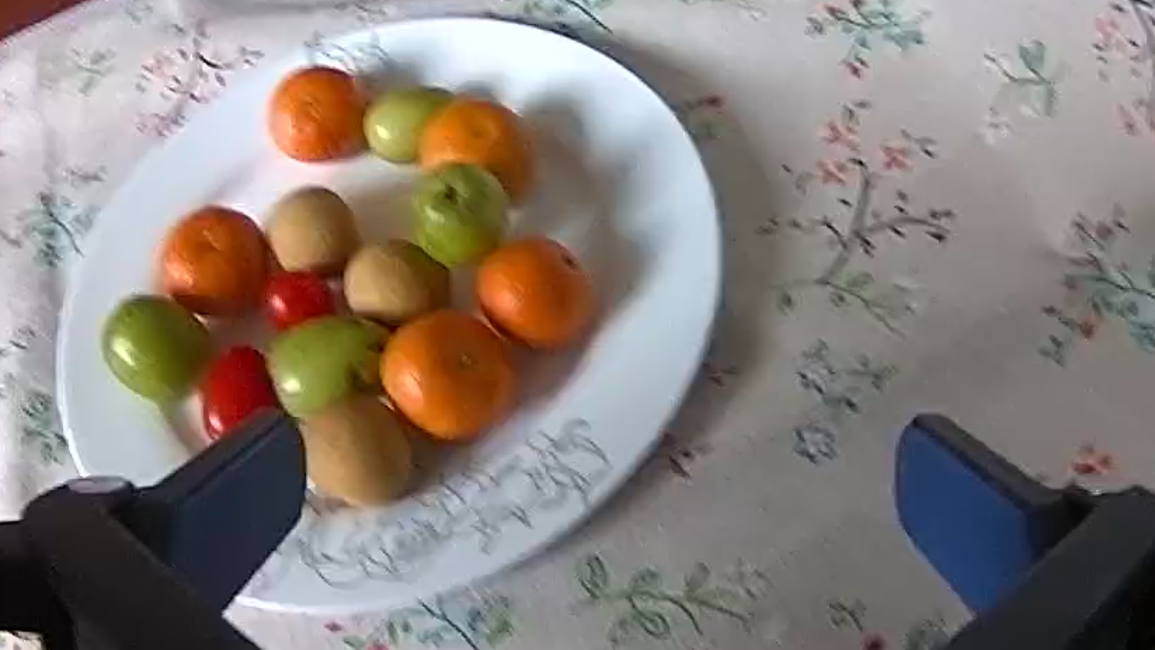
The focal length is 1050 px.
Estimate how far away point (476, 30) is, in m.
0.35
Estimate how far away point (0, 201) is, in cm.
35.9
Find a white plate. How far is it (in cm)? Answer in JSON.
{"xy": [625, 197], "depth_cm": 30.3}
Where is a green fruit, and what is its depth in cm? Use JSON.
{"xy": [157, 350], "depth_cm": 26.9}
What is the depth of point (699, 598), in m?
0.23
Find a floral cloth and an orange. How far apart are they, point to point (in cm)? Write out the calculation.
Floral cloth: pixel (1022, 191), depth ≈ 28.8 cm
Orange: pixel (445, 368), depth ≈ 25.1 cm
Difference in the image plane ≈ 16.7 cm
Depth difference = 28.8 − 25.1 = 3.7 cm
Straight-line distance = √(difference in the image plane² + depth difference²) = √(16.7² + 3.7²) = 17.1 cm
